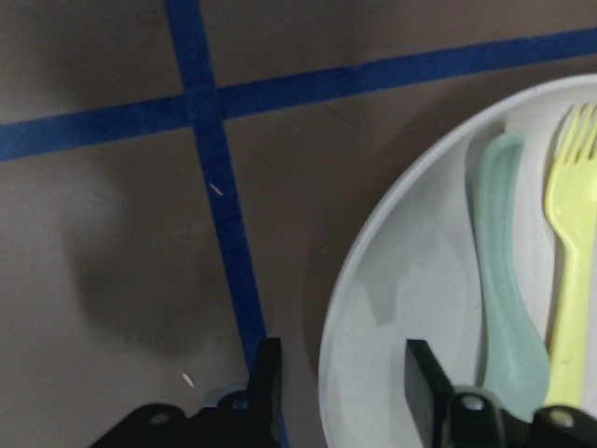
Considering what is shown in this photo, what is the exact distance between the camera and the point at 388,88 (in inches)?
6.39

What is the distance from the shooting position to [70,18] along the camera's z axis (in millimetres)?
128

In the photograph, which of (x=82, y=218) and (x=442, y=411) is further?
(x=82, y=218)

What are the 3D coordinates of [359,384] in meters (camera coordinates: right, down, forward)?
(0.023, 0.070, 0.190)

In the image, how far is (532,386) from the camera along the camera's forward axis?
0.206m

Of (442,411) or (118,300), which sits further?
(118,300)

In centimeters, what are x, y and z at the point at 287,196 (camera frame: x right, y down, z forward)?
(-0.7, -1.0, 16.4)

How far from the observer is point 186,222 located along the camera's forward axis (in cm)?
15.6

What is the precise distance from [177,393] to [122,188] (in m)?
0.086

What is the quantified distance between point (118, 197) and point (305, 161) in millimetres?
67

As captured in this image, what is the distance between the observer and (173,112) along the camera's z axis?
14.4 cm

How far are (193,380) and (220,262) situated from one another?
2.04 inches

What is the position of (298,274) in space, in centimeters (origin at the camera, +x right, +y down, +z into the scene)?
(-0.3, 2.1, 17.5)

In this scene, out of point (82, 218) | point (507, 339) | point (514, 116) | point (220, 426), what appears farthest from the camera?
point (507, 339)

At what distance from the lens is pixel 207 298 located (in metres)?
0.167

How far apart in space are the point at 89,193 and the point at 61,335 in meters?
0.054

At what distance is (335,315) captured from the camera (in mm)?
169

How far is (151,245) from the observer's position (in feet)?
0.509

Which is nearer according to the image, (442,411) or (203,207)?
(442,411)

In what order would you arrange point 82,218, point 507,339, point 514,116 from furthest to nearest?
point 507,339 > point 514,116 > point 82,218

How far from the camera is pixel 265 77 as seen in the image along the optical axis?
0.489 ft

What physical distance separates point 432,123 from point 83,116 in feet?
0.410

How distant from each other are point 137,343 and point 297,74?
11.6 cm
